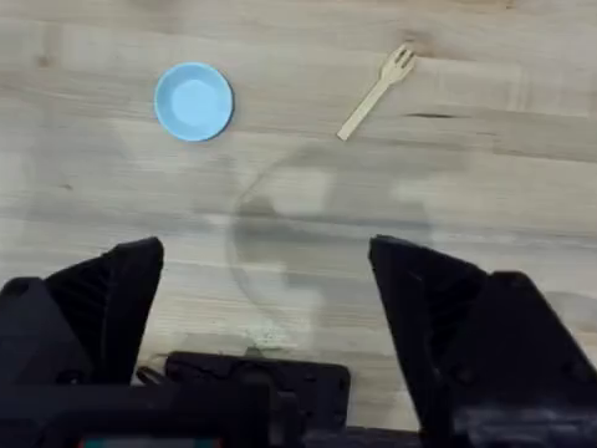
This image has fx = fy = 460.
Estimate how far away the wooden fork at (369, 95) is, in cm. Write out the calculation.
Physical span ≈ 10.3 cm
Opposite edges: (342, 125), (412, 50)
Span in the image = √((412 − 342)² + (125 − 50)²) = 103 px
Distance from the camera = focal length × physical span / span in the image = 460 × 10.3 / 103 = 46.0 cm
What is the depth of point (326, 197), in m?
0.48
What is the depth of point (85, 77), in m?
0.47
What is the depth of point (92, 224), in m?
0.48
